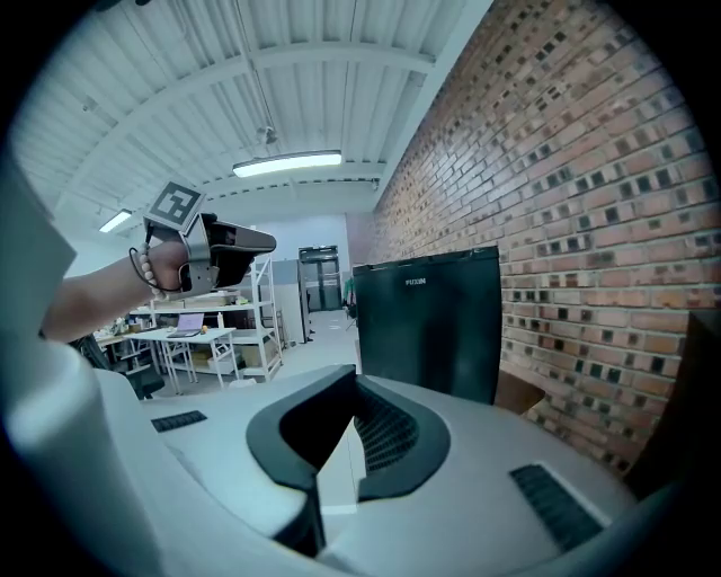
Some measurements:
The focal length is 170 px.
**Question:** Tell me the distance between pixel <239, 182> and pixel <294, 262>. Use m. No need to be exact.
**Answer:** 1.8

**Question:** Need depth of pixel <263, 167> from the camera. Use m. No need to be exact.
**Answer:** 1.5

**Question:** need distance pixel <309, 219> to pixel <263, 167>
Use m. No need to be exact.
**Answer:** 3.5

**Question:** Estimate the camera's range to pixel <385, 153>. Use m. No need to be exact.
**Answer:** 2.0

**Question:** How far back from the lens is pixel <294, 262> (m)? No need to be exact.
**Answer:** 3.4

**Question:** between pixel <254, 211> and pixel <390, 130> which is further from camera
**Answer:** pixel <254, 211>

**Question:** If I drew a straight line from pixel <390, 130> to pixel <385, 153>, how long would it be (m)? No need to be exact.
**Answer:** 0.4

